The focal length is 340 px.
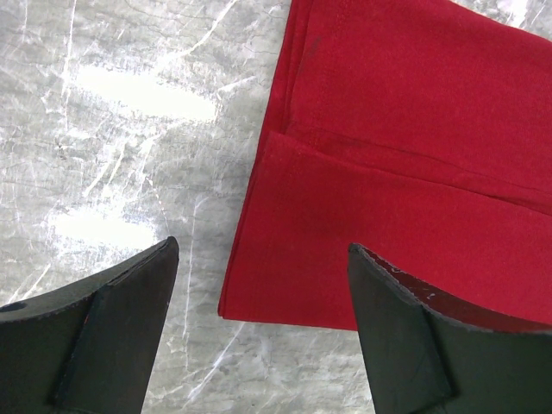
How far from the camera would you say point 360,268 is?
12.7cm

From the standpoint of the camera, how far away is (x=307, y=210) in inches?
9.18

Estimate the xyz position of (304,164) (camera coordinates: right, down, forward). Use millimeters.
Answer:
(20, -30, 224)

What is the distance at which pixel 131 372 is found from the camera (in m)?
0.10

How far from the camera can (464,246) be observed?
0.868ft

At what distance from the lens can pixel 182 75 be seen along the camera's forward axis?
0.664 feet

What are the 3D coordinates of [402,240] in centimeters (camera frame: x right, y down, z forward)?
(9.6, 2.3, 25.3)

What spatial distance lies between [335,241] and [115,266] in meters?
0.16

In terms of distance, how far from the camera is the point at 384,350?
0.10 metres

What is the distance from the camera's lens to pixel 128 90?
0.20m

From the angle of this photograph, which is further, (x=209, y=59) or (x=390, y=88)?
(x=390, y=88)

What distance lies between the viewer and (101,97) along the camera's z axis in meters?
0.20

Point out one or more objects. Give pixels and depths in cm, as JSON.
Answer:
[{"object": "bench", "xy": [113, 147], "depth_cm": 20.2}]

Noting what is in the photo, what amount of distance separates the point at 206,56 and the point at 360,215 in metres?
0.15

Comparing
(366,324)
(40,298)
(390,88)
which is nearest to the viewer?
(40,298)

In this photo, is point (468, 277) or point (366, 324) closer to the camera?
point (366, 324)

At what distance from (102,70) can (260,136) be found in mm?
100

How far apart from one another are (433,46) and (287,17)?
10.3 cm
